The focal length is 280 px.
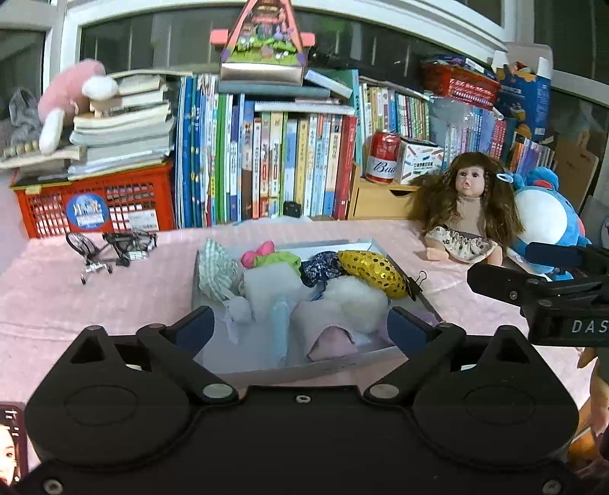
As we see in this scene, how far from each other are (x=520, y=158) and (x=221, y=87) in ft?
2.610

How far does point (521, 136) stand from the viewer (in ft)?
1.966

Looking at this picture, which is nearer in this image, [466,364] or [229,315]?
[466,364]

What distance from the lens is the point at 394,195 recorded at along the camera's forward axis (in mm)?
628

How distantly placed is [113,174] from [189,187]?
6.05 inches

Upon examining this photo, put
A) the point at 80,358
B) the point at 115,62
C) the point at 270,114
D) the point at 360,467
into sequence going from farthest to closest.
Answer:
the point at 115,62 → the point at 270,114 → the point at 80,358 → the point at 360,467

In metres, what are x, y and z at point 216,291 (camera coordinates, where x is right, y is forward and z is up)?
(-0.104, 0.328, -0.062)

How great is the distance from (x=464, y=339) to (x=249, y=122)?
517 millimetres

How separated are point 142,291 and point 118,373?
363 mm

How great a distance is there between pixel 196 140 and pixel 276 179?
0.612ft

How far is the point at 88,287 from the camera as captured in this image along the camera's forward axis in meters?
0.347

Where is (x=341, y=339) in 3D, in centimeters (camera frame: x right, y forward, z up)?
(4.1, 28.6, -10.6)

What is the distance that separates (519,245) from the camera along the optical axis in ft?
1.532

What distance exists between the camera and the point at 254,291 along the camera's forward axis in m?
0.322

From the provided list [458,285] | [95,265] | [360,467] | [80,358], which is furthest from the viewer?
[458,285]

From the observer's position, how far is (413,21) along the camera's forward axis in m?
0.580

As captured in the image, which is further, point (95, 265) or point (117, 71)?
point (117, 71)

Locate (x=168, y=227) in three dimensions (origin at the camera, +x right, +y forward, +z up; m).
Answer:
(-0.260, 0.506, 0.025)

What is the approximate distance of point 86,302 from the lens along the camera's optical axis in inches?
12.68

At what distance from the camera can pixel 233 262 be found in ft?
1.198

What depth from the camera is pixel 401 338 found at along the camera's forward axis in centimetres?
12.1

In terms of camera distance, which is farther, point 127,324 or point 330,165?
point 330,165

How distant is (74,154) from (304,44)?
1.666 ft
